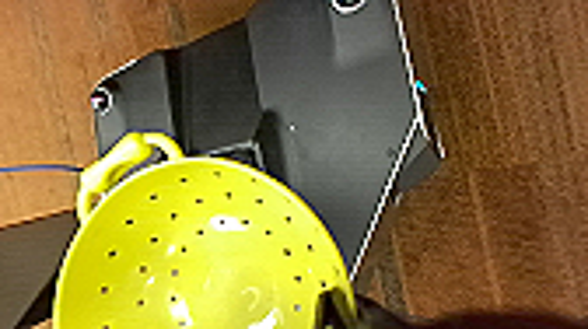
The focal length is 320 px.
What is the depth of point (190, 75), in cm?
59.6
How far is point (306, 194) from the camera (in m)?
0.436
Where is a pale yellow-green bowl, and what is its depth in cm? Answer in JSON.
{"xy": [201, 253], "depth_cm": 15.0}
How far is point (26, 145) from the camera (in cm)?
120.7
